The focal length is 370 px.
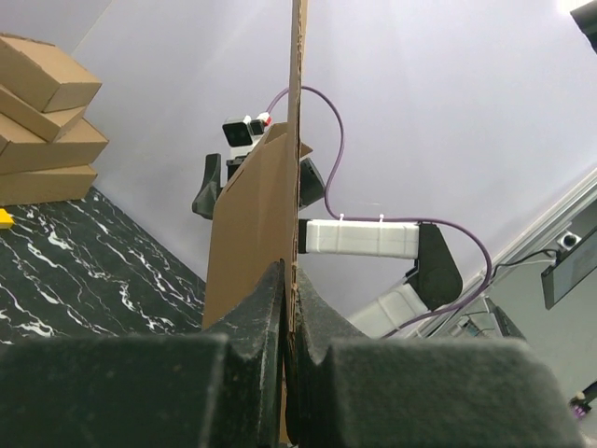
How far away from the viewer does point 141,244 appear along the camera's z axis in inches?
30.35

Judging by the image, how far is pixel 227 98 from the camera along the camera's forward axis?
0.811 meters

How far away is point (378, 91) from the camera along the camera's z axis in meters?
0.788

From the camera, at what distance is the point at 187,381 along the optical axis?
0.102 ft

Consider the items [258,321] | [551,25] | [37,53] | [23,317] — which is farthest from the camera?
[551,25]

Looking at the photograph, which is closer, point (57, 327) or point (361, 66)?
point (57, 327)

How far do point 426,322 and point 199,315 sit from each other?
0.550 m

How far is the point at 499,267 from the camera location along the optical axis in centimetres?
84.0

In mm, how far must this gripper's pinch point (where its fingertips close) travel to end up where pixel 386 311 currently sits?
465

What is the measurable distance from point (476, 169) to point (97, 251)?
796mm

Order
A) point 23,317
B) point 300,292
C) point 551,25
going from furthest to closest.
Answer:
point 551,25
point 23,317
point 300,292

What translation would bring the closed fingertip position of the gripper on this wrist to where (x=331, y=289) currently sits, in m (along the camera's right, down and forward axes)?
(0.099, 0.135, 0.745)

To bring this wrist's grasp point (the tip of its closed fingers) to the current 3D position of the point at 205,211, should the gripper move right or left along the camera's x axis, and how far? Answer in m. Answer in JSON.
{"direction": "left", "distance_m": 0.116}

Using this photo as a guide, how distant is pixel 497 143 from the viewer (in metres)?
0.802

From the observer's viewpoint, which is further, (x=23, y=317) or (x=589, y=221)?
(x=589, y=221)

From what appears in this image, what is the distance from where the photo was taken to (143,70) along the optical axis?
31.74 inches

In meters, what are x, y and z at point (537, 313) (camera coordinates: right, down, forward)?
(1.185, 0.417, 1.742)

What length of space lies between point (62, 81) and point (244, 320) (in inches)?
22.94

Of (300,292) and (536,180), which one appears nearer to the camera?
(300,292)

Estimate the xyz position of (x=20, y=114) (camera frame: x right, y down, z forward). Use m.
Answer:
(-0.385, -0.159, 0.513)

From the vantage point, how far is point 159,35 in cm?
79.0

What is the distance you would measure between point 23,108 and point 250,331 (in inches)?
23.55

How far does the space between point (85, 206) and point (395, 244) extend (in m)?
0.594

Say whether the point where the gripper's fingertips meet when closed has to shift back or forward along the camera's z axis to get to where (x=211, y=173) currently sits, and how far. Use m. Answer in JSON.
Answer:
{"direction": "forward", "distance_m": 0.392}

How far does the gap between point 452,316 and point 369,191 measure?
1.204 ft

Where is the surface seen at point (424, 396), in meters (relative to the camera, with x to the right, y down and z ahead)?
(0.011, 0.014, 0.030)

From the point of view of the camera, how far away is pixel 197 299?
0.767 meters
